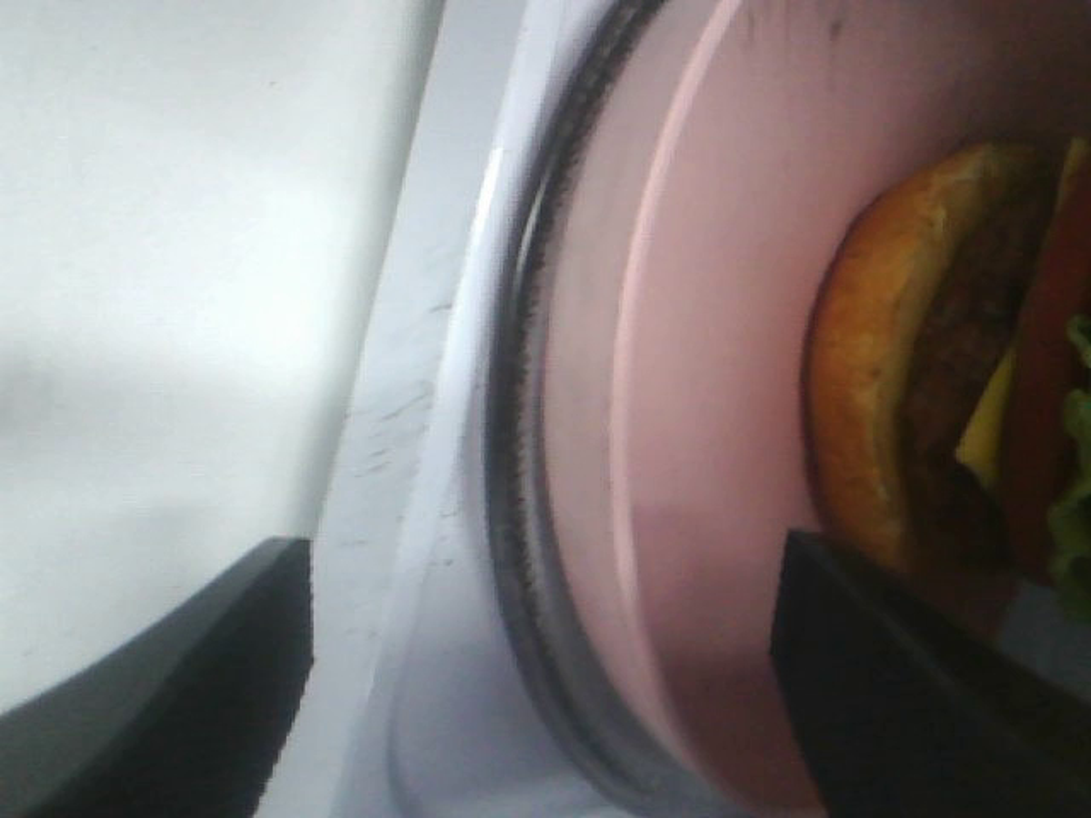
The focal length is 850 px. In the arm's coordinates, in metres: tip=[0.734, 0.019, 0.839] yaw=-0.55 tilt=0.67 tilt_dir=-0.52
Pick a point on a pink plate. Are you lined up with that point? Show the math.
Pink plate: at (759, 120)
Spot straight below the gripper: (393, 488)
Error right in the image ≈ 0.087 m
Error up in the image ≈ 0.061 m
Image right, in the arm's axes = (cos(yaw), sin(yaw)) = (cos(-0.55), sin(-0.55)) = (0.853, -0.523)
Image up, in the arm's axes = (-sin(yaw), cos(yaw)) = (0.523, 0.853)
Move = error right × image right + error up × image up = 0.087 × (0.853, -0.523) + 0.061 × (0.523, 0.853) = (0.106, 0.007) m
Target = tip + move = (0.734, 0.019) + (0.106, 0.007) = (0.840, 0.026) m
Length of the move = √(0.106² + 0.007²) = 0.106 m
Lined up (within 0.02 m)? 0.106 ≥ 0.02, so no
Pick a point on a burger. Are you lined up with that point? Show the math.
Burger: at (948, 348)
Spot straight below the gripper: (393, 488)
Error right in the image ≈ 0.111 m
Error up in the image ≈ 0.015 m
Image right, in the arm's axes = (cos(yaw), sin(yaw)) = (cos(-0.55), sin(-0.55)) = (0.853, -0.523)
Image up, in the arm's axes = (-sin(yaw), cos(yaw)) = (0.523, 0.853)
Move = error right × image right + error up × image up = 0.111 × (0.853, -0.523) + 0.015 × (0.523, 0.853) = (0.103, -0.045) m
Target = tip + move = (0.734, 0.019) + (0.103, -0.045) = (0.837, -0.026) m
Length of the move = √(0.103² + (-0.045)²) = 0.112 m
Lined up (within 0.02 m)? 0.112 ≥ 0.02, so no
